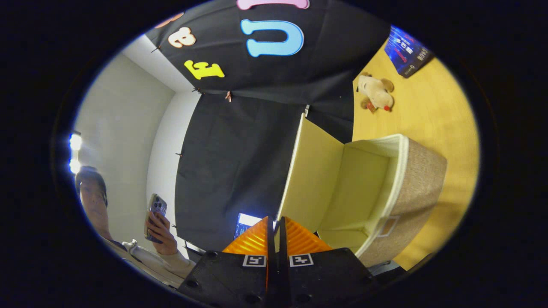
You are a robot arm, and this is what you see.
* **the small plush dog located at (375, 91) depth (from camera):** 334 millimeters.
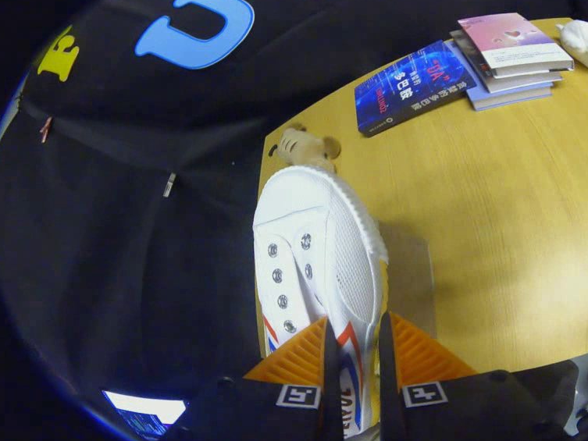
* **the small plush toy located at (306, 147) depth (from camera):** 577 millimeters.
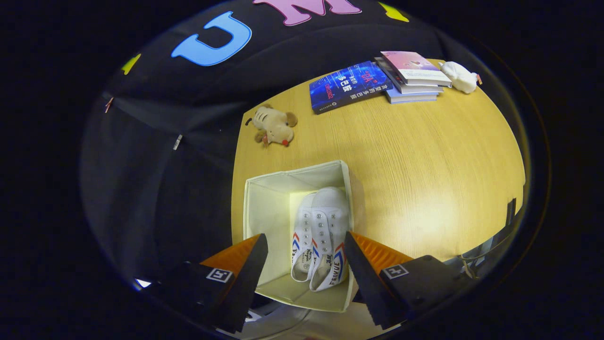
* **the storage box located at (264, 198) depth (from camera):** 328 millimeters.
